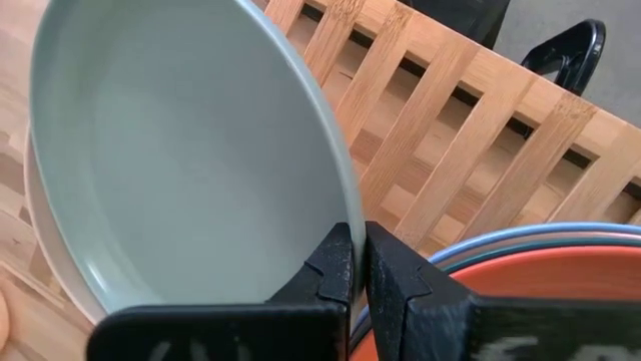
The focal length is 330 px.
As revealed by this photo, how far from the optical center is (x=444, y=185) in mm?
150

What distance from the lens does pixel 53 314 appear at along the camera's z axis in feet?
1.518

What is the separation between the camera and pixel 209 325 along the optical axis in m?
0.035

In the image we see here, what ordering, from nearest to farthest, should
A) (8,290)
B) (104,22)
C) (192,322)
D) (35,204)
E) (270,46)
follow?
(192,322) < (270,46) < (104,22) < (35,204) < (8,290)

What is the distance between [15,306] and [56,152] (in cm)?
48.6

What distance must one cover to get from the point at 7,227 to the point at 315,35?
1.819ft

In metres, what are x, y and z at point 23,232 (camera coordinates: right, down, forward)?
(-0.424, 0.071, 0.449)

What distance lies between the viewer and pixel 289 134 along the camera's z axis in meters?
0.116

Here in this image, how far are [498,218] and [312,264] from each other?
0.359 feet

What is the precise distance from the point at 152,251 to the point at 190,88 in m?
0.091

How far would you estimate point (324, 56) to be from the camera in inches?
6.02

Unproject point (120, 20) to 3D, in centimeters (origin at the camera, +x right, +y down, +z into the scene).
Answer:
(-8.7, -6.8, 13.6)

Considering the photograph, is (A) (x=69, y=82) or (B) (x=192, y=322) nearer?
(B) (x=192, y=322)

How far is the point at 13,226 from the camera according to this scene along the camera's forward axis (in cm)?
45.1

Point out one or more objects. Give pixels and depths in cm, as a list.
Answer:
- off-white plate (41, 226): 17.5 cm

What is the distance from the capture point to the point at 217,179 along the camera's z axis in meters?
0.146

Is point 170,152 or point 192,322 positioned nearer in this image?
point 192,322

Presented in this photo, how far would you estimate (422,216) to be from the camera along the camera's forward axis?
6.09 inches
